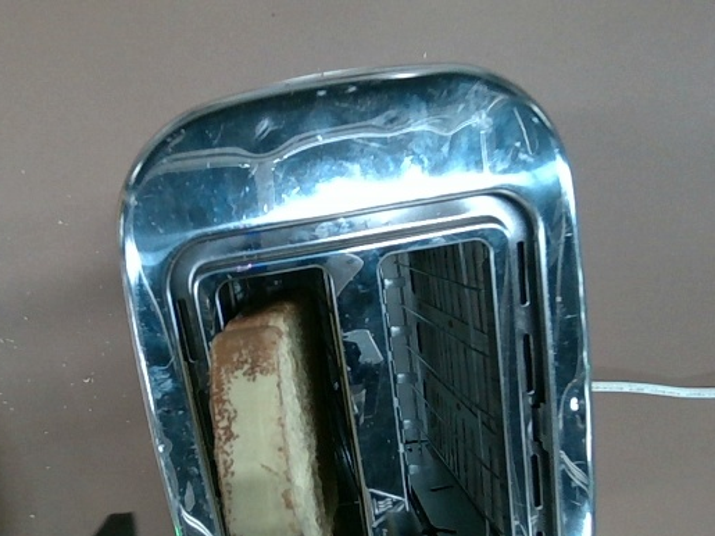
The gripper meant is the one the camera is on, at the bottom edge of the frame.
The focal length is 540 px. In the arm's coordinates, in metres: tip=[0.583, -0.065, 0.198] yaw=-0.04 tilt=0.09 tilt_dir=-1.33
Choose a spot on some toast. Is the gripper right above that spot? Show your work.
Toast: at (274, 471)
Spot straight below the gripper: (260, 531)
Offset right in the picture ~ 0.005 m
Offset up in the picture ~ 0.028 m
Picture right, in the arm's axes = (cos(yaw), sin(yaw)) = (cos(-0.04), sin(-0.04)) = (0.999, -0.040)
Picture up, in the arm's axes = (-sin(yaw), cos(yaw)) = (0.040, 0.999)
Move = offset right * picture right + offset up * picture up = 0.005 * (0.999, -0.040) + 0.028 * (0.040, 0.999) = (0.006, 0.028) m
Target = tip + move = (0.583, -0.065) + (0.006, 0.028) = (0.589, -0.037) m
Distance to move = sqrt(0.006**2 + 0.028**2) = 0.029 m
Lined up (within 0.02 m)? 0.029 >= 0.02, so no
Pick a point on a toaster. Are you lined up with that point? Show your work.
Toaster: at (349, 165)
Spot straight below the gripper: (260, 531)
Offset right in the picture ~ 0.030 m
Offset up in the picture ~ 0.108 m
Picture right, in the arm's axes = (cos(yaw), sin(yaw)) = (cos(-0.04), sin(-0.04)) = (0.999, -0.040)
Picture up, in the arm's axes = (-sin(yaw), cos(yaw)) = (0.040, 0.999)
Move = offset right * picture right + offset up * picture up = 0.030 * (0.999, -0.040) + 0.108 * (0.040, 0.999) = (0.034, 0.107) m
Target = tip + move = (0.583, -0.065) + (0.034, 0.107) = (0.617, 0.042) m
Distance to move = sqrt(0.034**2 + 0.107**2) = 0.112 m
Lined up (within 0.02 m)? 0.112 >= 0.02, so no
